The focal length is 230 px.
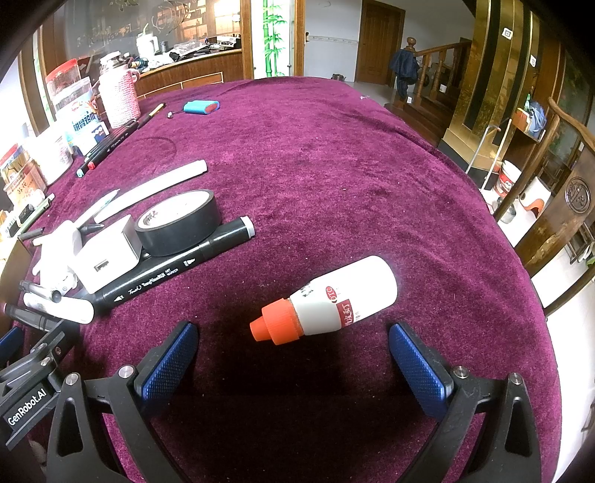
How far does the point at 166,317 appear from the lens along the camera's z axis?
11.6 centimetres

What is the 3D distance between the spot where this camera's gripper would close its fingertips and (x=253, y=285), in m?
0.03

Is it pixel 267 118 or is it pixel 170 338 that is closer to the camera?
pixel 170 338

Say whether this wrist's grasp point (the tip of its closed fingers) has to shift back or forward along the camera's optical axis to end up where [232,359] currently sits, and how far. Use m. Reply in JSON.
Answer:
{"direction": "back", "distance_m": 0.025}

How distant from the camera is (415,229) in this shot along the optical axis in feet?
0.52

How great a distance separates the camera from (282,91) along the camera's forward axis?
0.38m

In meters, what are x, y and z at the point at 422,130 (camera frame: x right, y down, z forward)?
(1.416, -1.377, 1.942)

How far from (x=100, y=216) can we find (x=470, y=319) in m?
0.32

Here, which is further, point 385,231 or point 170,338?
point 385,231

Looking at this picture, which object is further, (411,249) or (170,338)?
(411,249)

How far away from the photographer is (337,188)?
0.601 ft

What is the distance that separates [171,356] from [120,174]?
25.8cm

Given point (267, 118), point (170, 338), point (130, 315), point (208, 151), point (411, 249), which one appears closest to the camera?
point (170, 338)

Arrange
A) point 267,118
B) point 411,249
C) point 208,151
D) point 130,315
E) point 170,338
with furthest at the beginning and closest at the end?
point 267,118 > point 208,151 > point 411,249 > point 130,315 > point 170,338

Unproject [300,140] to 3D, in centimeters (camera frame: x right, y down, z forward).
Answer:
(0.7, -13.2, 23.7)

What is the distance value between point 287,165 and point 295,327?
158 millimetres

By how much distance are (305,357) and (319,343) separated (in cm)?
1.0

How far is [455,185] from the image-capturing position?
0.620ft

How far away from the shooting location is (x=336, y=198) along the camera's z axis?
0.18m

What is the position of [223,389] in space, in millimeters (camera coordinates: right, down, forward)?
(-35, 66, 95)

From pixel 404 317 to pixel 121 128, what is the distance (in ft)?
1.69

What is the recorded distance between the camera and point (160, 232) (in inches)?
4.49

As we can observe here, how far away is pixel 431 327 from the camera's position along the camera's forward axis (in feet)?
0.37

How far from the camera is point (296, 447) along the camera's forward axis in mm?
78

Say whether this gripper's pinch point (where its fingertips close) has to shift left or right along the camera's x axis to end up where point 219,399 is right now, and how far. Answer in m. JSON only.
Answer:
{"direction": "left", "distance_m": 0.037}

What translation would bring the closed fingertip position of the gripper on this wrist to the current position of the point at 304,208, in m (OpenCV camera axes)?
(0.006, -0.072, 0.039)

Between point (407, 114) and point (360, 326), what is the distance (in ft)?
10.00
